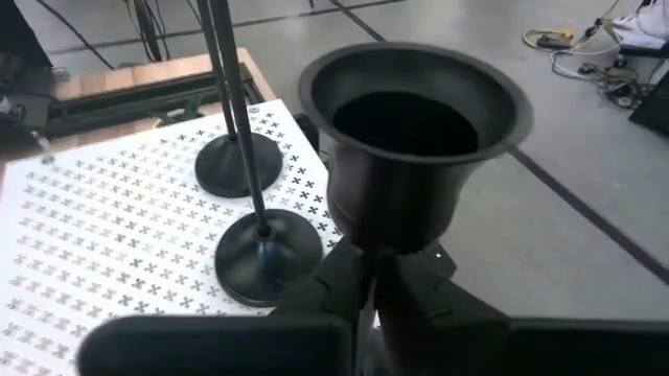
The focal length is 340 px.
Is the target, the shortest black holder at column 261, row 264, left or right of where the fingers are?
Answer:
Left
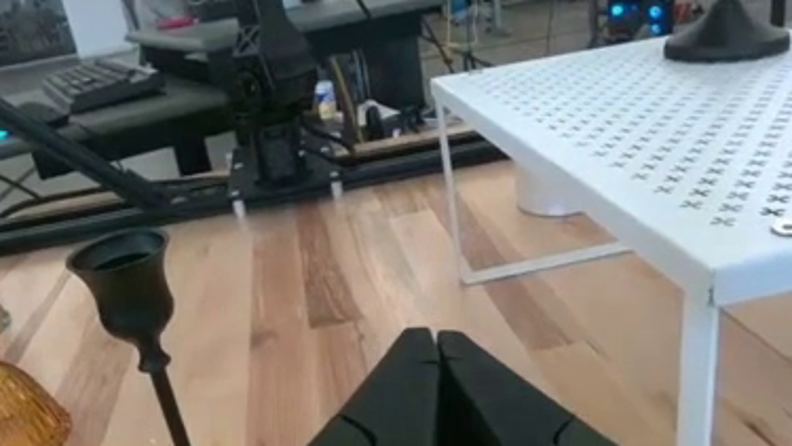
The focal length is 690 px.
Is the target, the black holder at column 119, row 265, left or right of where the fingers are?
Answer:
Left
